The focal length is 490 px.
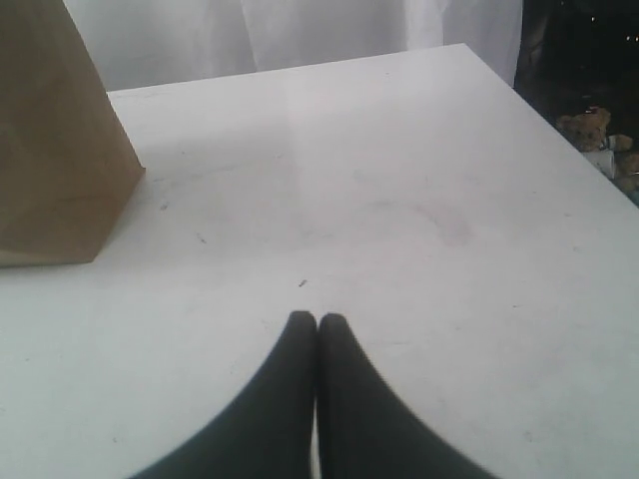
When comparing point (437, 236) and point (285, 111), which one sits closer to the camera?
point (437, 236)

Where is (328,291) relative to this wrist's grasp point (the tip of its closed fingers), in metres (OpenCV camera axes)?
(0.008, 0.017, 0.222)

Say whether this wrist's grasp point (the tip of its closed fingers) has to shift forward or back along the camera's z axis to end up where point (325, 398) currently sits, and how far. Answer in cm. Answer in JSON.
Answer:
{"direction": "back", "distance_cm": 3.2}

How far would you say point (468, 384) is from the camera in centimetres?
27.0

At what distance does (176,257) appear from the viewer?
397 millimetres

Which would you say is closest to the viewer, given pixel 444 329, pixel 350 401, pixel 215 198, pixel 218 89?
pixel 350 401

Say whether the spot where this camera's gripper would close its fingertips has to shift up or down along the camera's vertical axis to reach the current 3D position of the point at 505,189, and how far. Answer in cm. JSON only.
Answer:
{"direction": "up", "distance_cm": 5.9}

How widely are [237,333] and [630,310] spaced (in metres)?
0.241

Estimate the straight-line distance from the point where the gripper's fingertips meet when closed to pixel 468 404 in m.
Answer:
0.175

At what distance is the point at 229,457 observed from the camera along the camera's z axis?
0.062 m

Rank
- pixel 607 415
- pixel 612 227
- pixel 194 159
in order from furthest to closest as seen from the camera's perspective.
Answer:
1. pixel 194 159
2. pixel 612 227
3. pixel 607 415

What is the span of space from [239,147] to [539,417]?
1.307ft

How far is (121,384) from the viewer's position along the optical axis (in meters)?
0.303

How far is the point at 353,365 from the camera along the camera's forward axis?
93mm

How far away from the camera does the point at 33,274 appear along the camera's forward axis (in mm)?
405

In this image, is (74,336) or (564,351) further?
(74,336)

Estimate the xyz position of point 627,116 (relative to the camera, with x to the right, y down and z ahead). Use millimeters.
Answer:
(966, -327, 1550)

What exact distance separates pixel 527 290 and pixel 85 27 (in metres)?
0.712

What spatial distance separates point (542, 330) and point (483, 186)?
15.9 cm

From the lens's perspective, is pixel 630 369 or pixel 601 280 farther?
pixel 601 280

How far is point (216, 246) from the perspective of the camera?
1.319ft

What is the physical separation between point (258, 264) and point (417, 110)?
0.288 m

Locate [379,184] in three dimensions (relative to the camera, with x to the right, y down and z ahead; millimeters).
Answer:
(56, -33, 444)

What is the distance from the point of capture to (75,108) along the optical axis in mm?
384

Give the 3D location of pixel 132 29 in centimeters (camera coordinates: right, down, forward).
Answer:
(-27.6, -28.6, 73.9)

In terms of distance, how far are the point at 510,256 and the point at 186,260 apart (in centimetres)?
24.4

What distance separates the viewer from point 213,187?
18.96 inches
